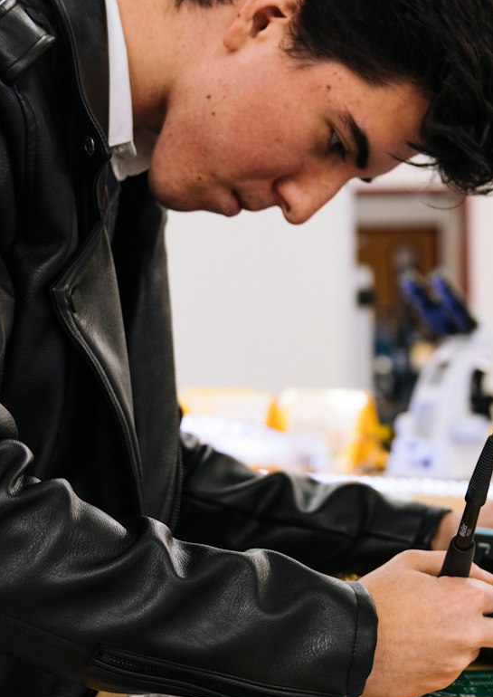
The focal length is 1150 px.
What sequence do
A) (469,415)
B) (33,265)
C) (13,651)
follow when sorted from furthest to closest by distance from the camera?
(469,415)
(33,265)
(13,651)

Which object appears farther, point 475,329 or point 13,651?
point 475,329

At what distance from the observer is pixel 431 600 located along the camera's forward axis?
935 mm

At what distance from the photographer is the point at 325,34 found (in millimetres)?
1126

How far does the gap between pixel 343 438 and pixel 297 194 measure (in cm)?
221

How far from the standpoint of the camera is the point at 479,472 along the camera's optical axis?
1004 millimetres

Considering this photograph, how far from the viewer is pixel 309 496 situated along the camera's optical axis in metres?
1.44

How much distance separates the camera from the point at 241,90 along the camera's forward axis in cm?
117

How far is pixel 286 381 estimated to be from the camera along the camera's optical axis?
197 inches

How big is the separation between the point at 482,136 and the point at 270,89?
0.22 m

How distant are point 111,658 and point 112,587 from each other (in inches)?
2.2

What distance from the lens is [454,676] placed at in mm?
921

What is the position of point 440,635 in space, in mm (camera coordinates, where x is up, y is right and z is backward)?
(-233, 157, -916)

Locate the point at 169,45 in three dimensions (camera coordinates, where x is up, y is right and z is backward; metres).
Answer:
(0.30, -0.08, -1.20)

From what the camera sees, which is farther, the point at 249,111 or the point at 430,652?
the point at 249,111

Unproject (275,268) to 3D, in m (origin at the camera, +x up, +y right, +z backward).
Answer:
(0.34, 0.13, -5.04)

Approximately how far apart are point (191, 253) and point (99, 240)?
13.0 ft

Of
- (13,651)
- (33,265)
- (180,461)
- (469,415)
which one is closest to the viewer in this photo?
(13,651)

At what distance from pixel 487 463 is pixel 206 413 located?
2487 mm

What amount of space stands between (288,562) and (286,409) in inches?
102

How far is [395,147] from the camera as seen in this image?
3.93ft

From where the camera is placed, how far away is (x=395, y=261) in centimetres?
1521

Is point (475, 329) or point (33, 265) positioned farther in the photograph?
point (475, 329)
